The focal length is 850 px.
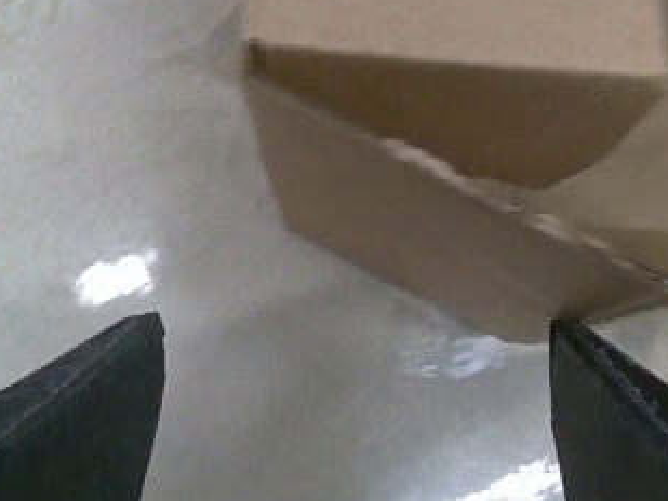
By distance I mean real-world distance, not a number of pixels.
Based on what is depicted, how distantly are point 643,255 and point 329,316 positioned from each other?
8.9 centimetres

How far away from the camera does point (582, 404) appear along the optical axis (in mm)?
125

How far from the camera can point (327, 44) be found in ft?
0.355

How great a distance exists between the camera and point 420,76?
0.371 ft

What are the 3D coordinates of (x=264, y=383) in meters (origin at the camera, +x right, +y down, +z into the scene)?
(-0.015, 0.030, 0.195)

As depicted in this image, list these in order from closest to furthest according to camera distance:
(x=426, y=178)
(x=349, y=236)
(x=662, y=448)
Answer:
(x=662, y=448), (x=426, y=178), (x=349, y=236)

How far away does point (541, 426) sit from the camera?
0.691 ft

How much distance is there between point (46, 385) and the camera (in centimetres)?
11.4

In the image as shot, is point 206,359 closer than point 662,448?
No

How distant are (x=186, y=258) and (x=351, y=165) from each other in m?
0.072

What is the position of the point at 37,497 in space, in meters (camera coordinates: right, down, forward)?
(-0.034, 0.028, 0.101)

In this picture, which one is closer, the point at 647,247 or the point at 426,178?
the point at 426,178

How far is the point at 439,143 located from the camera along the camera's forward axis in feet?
0.440

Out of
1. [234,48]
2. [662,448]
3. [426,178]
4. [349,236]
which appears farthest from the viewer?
[234,48]

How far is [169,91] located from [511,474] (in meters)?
0.124

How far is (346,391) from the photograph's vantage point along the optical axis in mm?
200

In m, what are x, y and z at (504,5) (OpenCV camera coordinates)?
(0.023, -0.033, 0.111)

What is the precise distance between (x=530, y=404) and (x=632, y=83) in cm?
11.7

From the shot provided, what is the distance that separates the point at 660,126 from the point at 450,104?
0.136m

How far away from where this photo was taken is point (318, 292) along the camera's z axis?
0.662 ft

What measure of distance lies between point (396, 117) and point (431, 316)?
9.1 cm

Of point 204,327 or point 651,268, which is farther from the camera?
point 651,268

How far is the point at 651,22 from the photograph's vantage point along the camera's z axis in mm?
112
